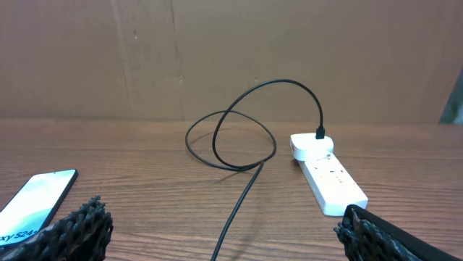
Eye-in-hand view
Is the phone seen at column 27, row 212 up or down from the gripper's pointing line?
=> Shift down.
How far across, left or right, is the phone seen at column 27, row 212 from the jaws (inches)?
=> Estimate: 11.5 inches to the left.
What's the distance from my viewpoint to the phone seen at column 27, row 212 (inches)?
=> 13.2 inches from the camera.
